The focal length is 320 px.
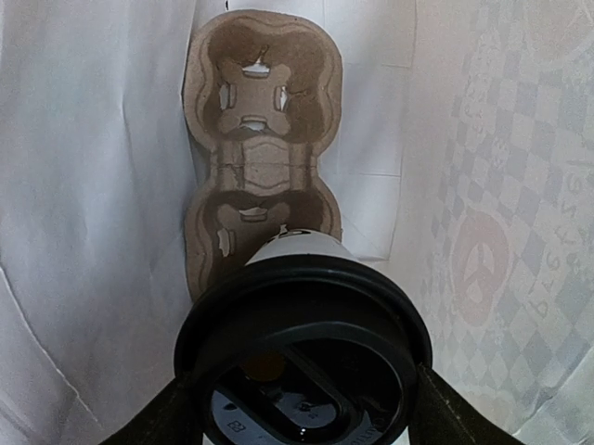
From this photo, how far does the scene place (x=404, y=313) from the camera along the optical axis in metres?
0.09

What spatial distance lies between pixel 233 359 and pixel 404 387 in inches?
1.92

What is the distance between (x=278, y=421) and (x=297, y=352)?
0.093ft

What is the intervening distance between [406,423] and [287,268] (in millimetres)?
64

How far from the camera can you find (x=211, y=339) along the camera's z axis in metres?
0.08

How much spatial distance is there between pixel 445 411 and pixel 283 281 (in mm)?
58

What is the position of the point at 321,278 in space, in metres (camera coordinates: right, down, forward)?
(0.006, 0.016, 0.087)

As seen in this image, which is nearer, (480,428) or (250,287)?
(480,428)

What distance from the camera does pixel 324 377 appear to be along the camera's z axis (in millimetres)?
79

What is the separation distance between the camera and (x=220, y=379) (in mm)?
77

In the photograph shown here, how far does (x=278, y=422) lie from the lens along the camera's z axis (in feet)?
0.27

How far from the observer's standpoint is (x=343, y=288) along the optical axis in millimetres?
88

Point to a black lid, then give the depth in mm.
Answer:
(302, 351), 79 mm

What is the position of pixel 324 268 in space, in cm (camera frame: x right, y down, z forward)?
(0.6, 1.3, 8.7)

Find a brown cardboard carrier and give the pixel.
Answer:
[264,110]

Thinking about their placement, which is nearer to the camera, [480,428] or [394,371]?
[480,428]

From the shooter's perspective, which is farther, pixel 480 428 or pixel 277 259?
pixel 277 259

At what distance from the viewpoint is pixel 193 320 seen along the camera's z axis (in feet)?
0.29

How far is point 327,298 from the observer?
83 millimetres
